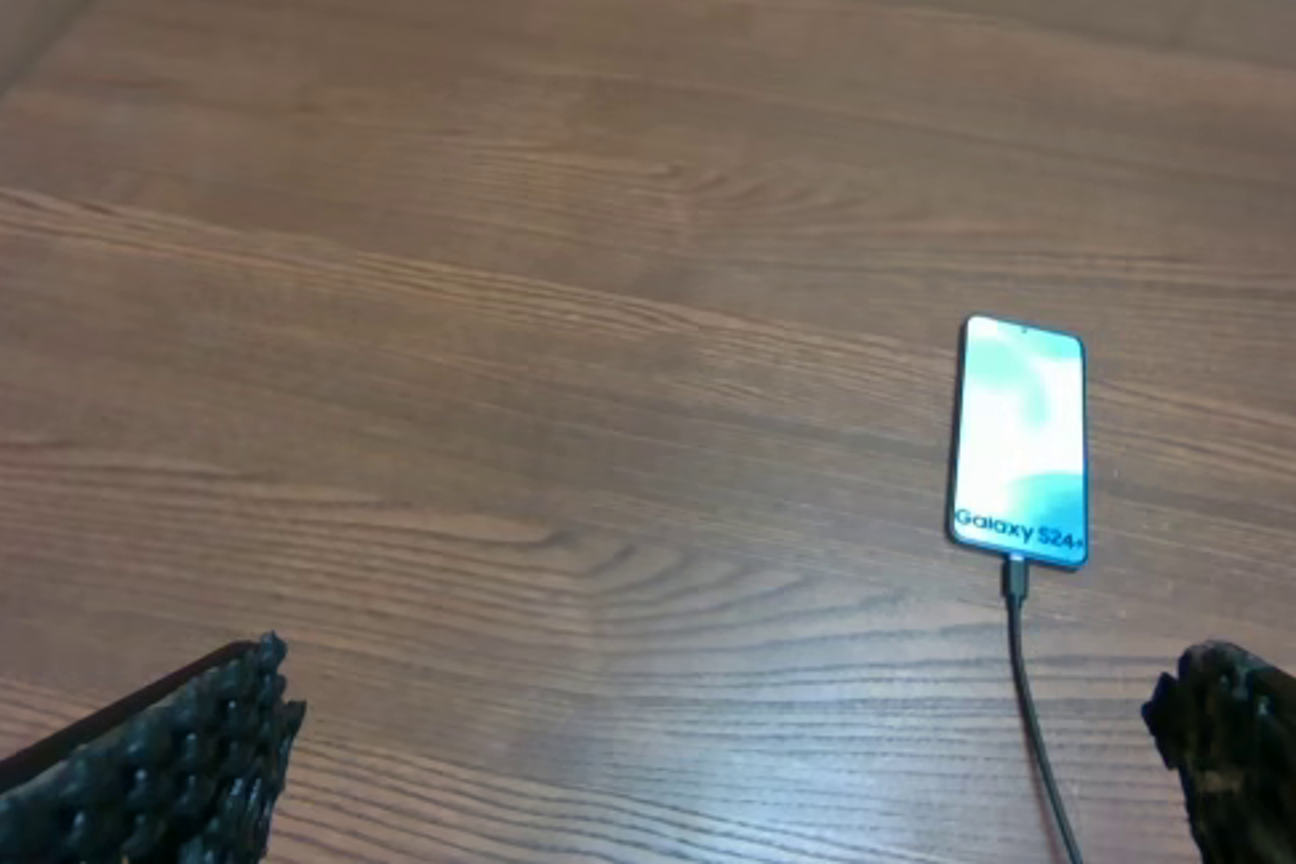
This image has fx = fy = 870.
To pick up the phone at (1022, 476), how wide is it across (meters)? No need to be exact. Use a full sentence. To grasp the phone at (1022, 476), the gripper must open about 0.08 meters.
How far back from the lens is the phone at (1022, 476) (meters)? No need to be exact. Use a full sentence. In this image, the depth of the phone at (1022, 476) is roughly 0.49 meters.
